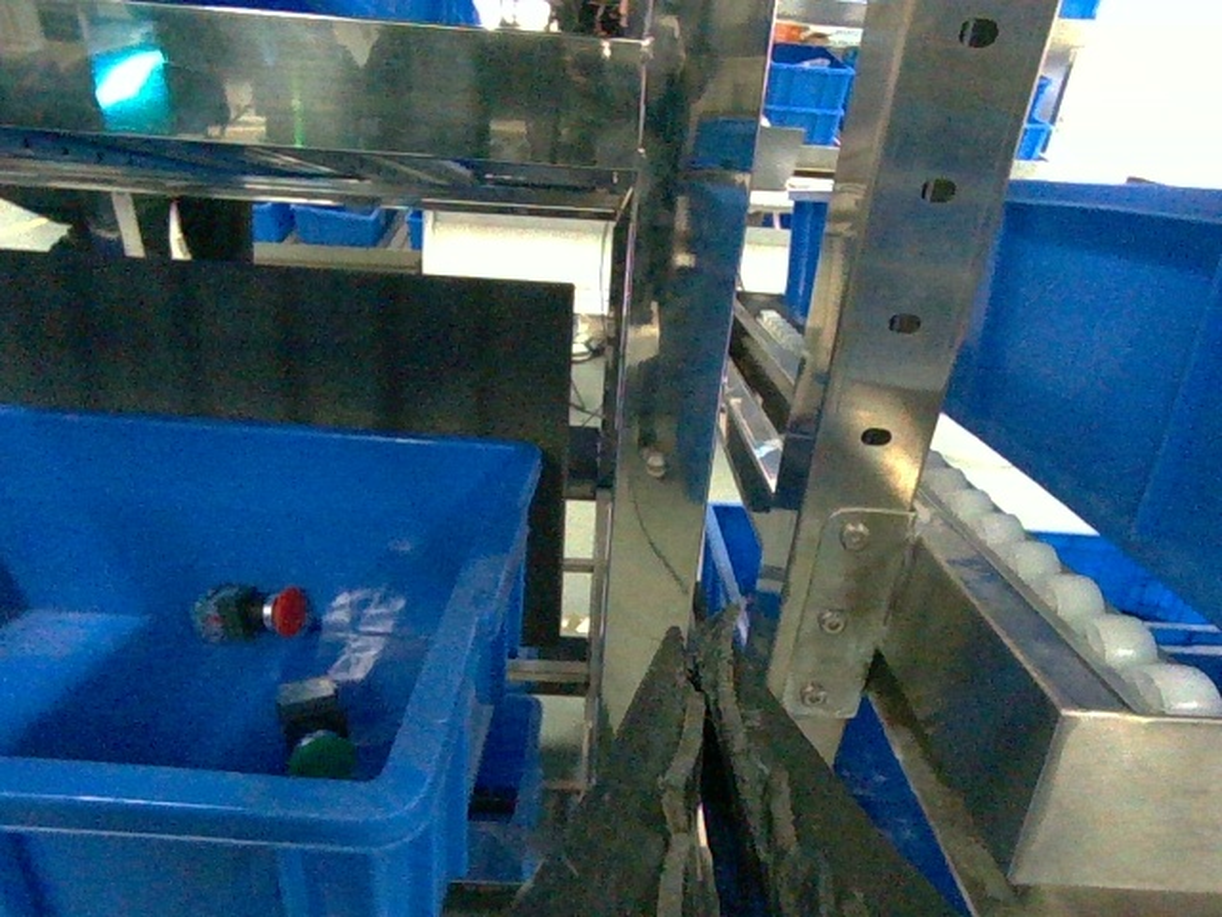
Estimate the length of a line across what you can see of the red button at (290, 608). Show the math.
Actual size ~ 3.6 cm
Endpoints: (290, 587), (290, 635)
Apparent size = 635 - 587 = 48 px
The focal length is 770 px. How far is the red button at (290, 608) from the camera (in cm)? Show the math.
Depth = focal length * actual size / apparent size = 770 * 3.6 / 48 = 57.8 cm
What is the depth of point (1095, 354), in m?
0.420
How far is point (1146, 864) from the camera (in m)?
0.246
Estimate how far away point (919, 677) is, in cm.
33.4
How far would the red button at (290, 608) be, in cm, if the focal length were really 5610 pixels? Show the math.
Depth = focal length * actual size / apparent size = 5610 * 3.6 / 48 = 420.8 cm
